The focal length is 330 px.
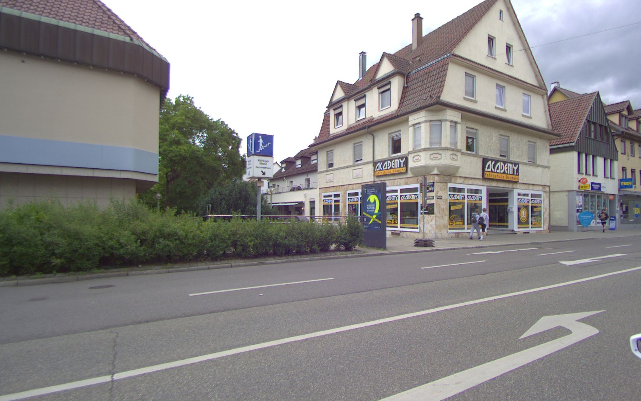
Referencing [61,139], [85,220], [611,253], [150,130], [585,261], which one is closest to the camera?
[85,220]

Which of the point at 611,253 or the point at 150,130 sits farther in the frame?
the point at 150,130

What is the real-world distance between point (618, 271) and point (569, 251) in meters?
4.69

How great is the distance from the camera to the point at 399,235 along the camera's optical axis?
2015cm

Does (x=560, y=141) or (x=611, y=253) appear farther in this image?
(x=560, y=141)

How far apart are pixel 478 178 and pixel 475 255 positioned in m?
10.8

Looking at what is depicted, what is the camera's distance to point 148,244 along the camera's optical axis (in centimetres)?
890

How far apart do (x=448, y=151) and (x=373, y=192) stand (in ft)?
24.2

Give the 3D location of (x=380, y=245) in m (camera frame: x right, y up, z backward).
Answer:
(2.38, -1.71, -13.15)

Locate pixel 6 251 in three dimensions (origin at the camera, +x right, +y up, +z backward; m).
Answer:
(-6.92, -1.08, -7.42)

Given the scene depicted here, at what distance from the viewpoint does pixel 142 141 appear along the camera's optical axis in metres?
14.5

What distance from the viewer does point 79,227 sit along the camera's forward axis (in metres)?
8.01

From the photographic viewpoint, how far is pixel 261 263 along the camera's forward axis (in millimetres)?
9785

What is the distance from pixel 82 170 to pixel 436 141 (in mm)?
16857

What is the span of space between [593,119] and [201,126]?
37.3 m

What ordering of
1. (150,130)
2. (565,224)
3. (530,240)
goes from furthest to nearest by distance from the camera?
(565,224)
(530,240)
(150,130)

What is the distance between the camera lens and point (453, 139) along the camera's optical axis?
62.6 ft

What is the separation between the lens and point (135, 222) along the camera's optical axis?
887cm

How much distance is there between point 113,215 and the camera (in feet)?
30.6

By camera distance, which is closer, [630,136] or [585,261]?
[585,261]

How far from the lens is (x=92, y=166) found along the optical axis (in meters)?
13.1

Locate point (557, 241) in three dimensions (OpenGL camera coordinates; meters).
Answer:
(12.10, -2.01, -17.00)

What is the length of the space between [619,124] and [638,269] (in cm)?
3465
